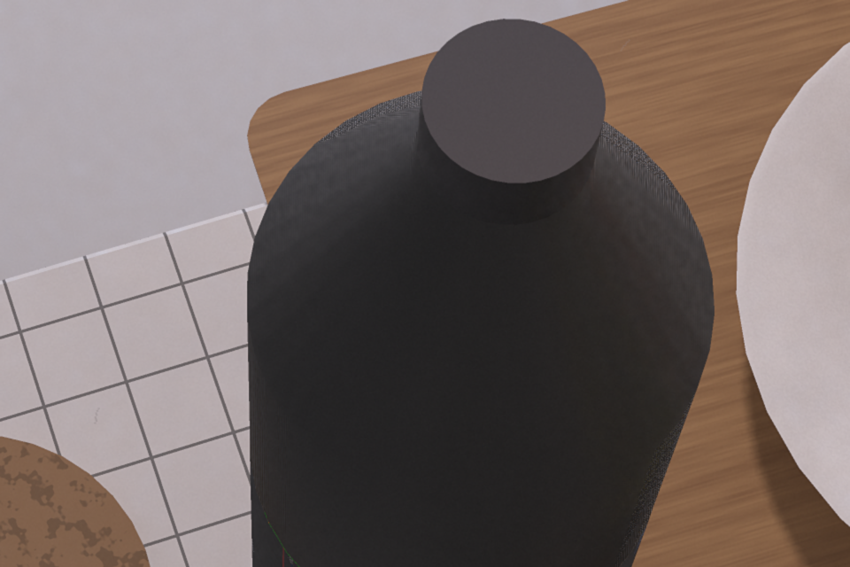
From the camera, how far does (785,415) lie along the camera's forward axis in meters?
0.754

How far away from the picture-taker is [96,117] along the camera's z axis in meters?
1.527

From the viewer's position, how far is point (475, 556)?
0.534 meters

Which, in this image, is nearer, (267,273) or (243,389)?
(267,273)

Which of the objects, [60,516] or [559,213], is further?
[60,516]

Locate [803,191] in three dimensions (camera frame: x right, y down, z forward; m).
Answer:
(0.105, -0.025, 0.785)

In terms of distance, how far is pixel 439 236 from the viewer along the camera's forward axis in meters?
0.477

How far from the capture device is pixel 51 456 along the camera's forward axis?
755 mm

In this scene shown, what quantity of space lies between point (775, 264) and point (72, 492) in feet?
0.658

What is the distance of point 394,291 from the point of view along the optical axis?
0.488 metres

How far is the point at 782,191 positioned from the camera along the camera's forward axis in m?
0.783

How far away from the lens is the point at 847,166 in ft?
2.599

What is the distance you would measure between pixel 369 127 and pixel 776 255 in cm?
28.2

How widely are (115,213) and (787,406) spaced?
796 millimetres

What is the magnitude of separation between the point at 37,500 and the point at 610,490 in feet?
0.877

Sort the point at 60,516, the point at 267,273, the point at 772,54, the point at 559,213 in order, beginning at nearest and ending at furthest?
the point at 559,213, the point at 267,273, the point at 60,516, the point at 772,54

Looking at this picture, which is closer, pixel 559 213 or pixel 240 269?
pixel 559 213

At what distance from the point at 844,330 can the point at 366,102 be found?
15.0 cm

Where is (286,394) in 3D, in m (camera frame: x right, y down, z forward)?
(-0.025, 0.020, 0.517)

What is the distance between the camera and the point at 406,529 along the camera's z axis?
1.725ft

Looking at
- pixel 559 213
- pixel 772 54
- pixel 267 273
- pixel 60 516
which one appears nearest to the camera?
pixel 559 213

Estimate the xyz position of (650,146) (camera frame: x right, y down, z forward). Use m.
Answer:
(0.064, -0.039, 0.805)

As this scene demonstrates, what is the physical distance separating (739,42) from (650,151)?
4.5 centimetres
